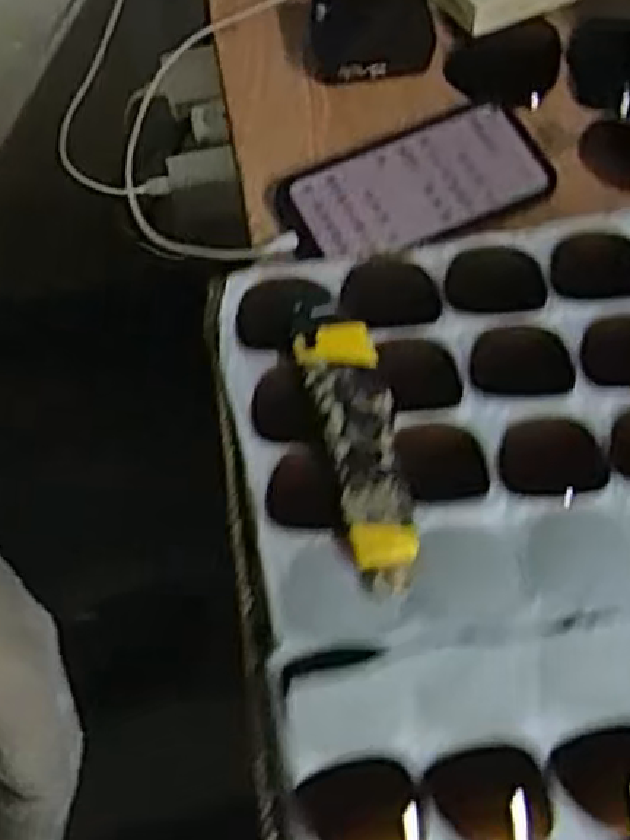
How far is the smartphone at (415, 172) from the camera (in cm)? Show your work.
Edges: (282, 228), (530, 136)
Physical size parallel to the image plane ≈ 16.4 cm
Size in the image = √((530 − 282)² + (228 − 136)²) = 265 px
Focal length ≈ 990 px
Depth = focal length × physical size / size in the image = 990 × 16.4 / 265 = 61.3 cm
